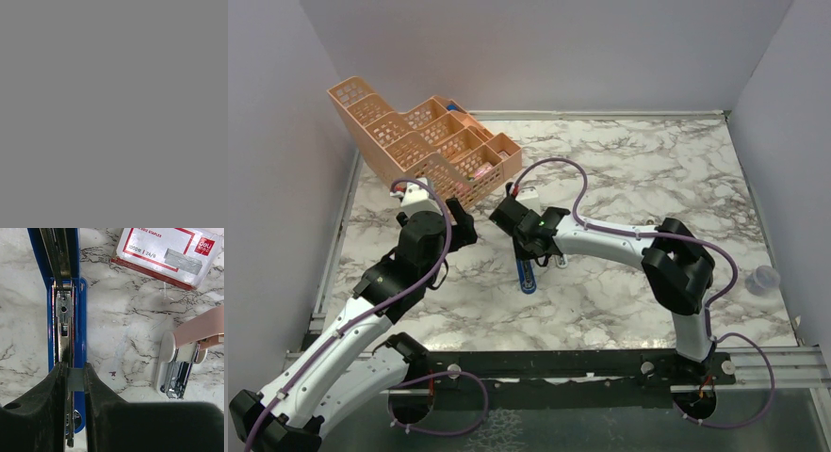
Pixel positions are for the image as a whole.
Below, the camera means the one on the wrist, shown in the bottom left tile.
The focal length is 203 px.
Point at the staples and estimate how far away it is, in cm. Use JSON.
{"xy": [75, 380], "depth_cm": 14.0}
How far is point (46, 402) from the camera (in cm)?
7.5
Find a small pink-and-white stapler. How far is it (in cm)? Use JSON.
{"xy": [201, 338], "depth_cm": 12.1}
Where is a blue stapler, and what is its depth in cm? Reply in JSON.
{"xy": [80, 317], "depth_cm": 16.2}
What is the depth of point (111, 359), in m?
0.19
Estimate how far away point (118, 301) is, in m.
0.17
